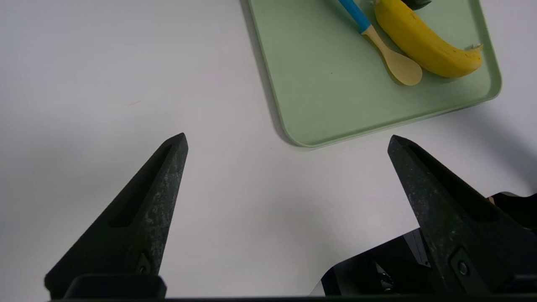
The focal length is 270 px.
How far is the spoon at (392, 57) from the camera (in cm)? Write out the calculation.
Actual size ≈ 13.0 cm
Opposite edges: (350, 15), (418, 82)
Size in pixels = sqrt((418 - 350)^2 + (82 - 15)^2) = 95 px
Depth = focal length * actual size / size in pixels = 270 * 13.0 / 95 = 36.9 cm
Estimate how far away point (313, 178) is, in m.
0.324
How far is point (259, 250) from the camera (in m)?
0.297
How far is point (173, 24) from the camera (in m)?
0.300
